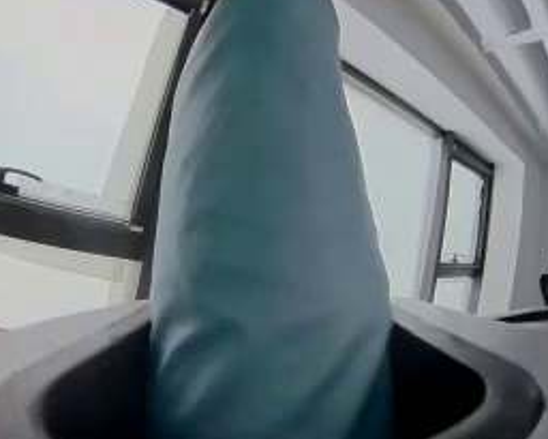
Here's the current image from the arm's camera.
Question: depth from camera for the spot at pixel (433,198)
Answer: Approximately 200.4 centimeters

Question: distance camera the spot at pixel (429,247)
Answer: Approximately 200.8 centimeters

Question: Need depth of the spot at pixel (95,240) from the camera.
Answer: Approximately 87.3 centimeters

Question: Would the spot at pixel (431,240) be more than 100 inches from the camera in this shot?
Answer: No

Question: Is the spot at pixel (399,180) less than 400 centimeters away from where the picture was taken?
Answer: Yes

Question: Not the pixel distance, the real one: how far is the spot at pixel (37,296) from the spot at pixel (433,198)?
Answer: Approximately 210.7 centimeters

